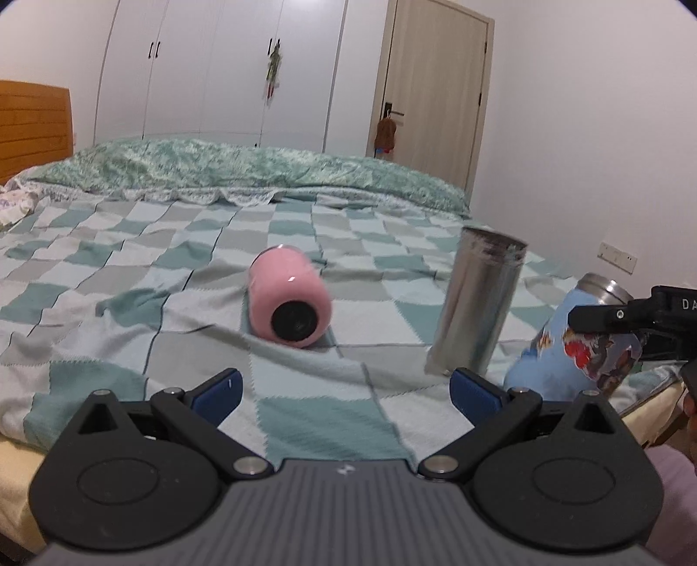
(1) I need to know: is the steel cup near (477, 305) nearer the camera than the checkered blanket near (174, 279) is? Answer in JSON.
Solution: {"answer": true}
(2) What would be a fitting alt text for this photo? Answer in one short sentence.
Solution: An open gripper faces a checkered bed with pink, silver and blue cylindrical objects in a white-walled bedroom.
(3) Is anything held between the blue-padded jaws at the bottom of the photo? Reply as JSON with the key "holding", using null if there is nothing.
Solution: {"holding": null}
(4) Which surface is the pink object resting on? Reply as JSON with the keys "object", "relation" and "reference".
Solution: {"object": "pink object", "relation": "on", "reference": "checkered bed cover"}
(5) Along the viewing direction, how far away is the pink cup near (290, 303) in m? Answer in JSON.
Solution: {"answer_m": 0.30}
